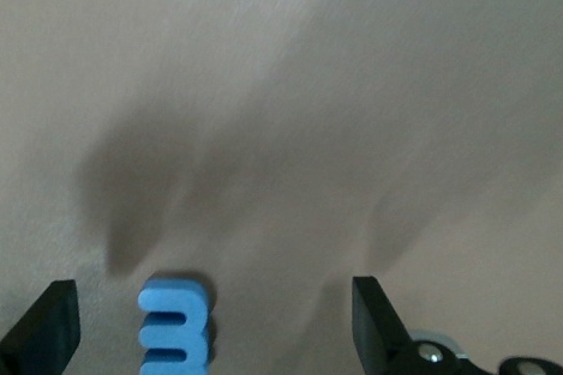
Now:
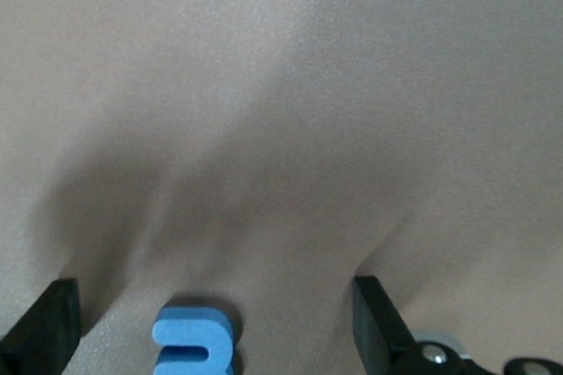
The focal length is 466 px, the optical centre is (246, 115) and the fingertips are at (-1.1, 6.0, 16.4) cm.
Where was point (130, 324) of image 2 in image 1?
[119, 293]
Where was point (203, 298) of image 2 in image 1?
[184, 273]
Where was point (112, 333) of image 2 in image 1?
[103, 301]
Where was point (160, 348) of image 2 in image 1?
[145, 313]
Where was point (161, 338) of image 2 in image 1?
[146, 305]
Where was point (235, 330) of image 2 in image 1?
[210, 299]
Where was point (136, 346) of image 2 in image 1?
[124, 313]
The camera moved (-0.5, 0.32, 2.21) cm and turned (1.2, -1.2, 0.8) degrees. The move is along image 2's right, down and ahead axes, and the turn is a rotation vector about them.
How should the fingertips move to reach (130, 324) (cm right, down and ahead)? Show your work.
In image 1: (119, 293)
Lens distortion: small
With the camera's turn undone = (119, 293) rotated by (-1.2, 1.2, -0.8) degrees = (131, 305)
Disparity in y = 305 − 324 = -19 px
Pixels from centre = 305 − 115 = 190 px
Depth = (focal length × move down − pixels from centre × move ahead) / disparity = (466 × 0.32 − 190 × 2.21) / (-19) = (149.12 − 419.9) / (-19) = -270.78 / (-19) = 14.3 cm
Right of the camera = (x − centre x) × depth / focal length = (130 − 246) × 14.3 / 466 = -3.6 cm
Down from the camera = (y − centre y) × depth / focal length = (324 − 115) × 14.3 / 466 = 6.4 cm
Offset = (right, down, depth) − fingertips = (-3.6, 6.4, 14.3) − (-1.1, 6.0, 16.4) = (-2.5, 0.4, -2.1) cm
Between the fingers? maybe
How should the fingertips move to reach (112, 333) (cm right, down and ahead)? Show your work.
In image 1: (103, 301)
Lens distortion: small
With the camera's turn undone = (103, 301) rotated by (-1.2, 1.2, -0.8) degrees = (115, 313)
Disparity in y = 313 − 333 = -20 px
Pixels from centre = 313 − 115 = 198 px
Depth = (focal length × move down − pixels from centre × move ahead) / disparity = (466 × 0.32 − 198 × 2.21) / (-20) = (149.12 − 437.58) / (-20) = -288.46 / (-20) = 14.4 cm
Right of the camera = (x − centre x) × depth / focal length = (112 − 246) × 14.4 / 466 = -4.1 cm
Down from the camera = (y − centre y) × depth / focal length = (333 − 115) × 14.4 / 466 = 6.7 cm
Offset = (right, down, depth) − fingertips = (-4.1, 6.7, 14.4) − (-1.1, 6.0, 16.4) = (-3.0, 0.7, -2.0) cm
Between the fingers? maybe
